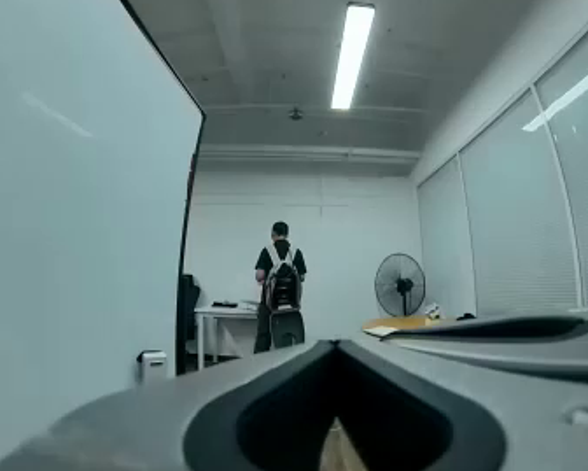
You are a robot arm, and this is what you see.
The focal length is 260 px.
Guess how far the surface at (184,28) is from the lens. I need it in cm. Just the number.
219

Measure how far the surface at (315,310) and the surface at (347,300) are from each other. I need it in cm. Just the number.
40

What is the depth value of the surface at (454,53)? I need it in cm. Just the number.
207

